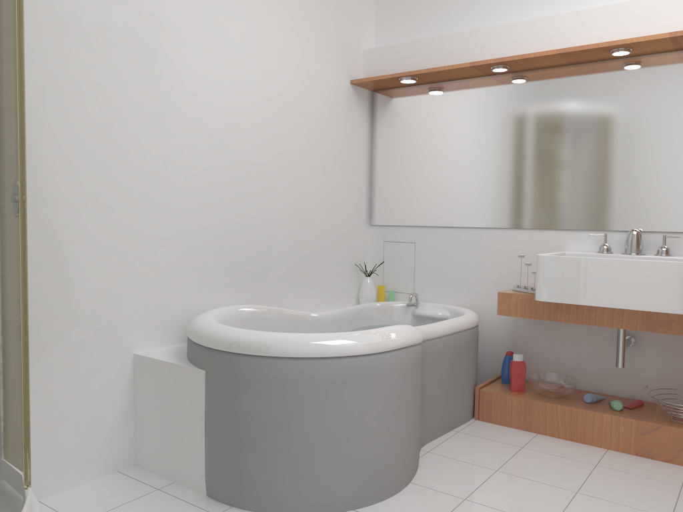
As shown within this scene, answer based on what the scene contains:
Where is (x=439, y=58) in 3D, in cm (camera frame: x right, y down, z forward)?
(58, -117, 349)

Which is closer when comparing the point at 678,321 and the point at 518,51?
the point at 678,321

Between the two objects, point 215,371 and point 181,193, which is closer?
point 215,371

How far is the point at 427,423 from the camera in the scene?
2842 millimetres

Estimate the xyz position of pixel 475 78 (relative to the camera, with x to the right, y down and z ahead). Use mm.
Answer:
(796, -1052, 3502)

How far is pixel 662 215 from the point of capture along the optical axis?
2.96m

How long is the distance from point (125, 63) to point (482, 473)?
2.28 metres

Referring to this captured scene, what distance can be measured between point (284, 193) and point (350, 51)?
43.0 inches

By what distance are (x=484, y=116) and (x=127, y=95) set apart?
6.63ft

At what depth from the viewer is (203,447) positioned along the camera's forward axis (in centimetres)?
229

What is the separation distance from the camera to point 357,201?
3.84 metres

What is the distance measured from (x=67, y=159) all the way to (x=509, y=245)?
2.36 m

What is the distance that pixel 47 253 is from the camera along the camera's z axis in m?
2.20

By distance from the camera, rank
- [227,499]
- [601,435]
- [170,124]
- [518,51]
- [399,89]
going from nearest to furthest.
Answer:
[227,499] < [170,124] < [601,435] < [518,51] < [399,89]

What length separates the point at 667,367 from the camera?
9.78 feet

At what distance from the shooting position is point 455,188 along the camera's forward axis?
3.60 m

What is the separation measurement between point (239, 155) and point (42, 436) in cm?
153

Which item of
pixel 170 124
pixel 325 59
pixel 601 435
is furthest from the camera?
pixel 325 59

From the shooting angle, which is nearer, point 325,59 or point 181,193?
point 181,193

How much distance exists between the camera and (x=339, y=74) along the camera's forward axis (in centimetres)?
362

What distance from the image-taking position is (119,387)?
2478mm

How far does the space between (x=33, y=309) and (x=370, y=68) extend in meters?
2.50

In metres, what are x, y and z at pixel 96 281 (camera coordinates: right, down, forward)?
(-0.98, 0.10, 2.37)
